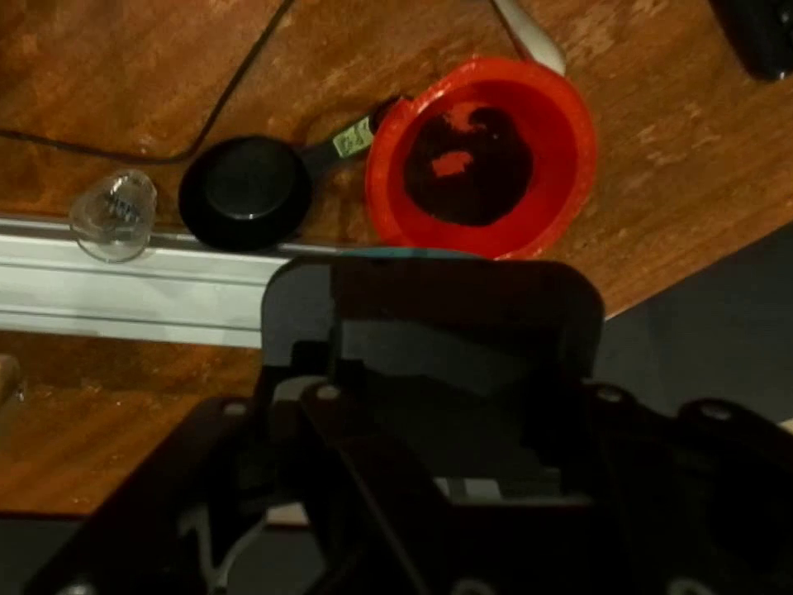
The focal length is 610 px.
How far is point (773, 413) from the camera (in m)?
1.632
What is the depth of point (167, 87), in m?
0.405
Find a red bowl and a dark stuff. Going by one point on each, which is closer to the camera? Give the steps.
Red bowl: pixel (510, 85), depth ≈ 37.6 cm
Dark stuff: pixel (467, 172), depth ≈ 44.1 cm
Compare the depths: 37.6 < 44.1
Answer: red bowl
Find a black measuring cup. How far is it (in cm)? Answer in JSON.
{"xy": [246, 188], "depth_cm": 44.0}
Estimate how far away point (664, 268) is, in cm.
49.1
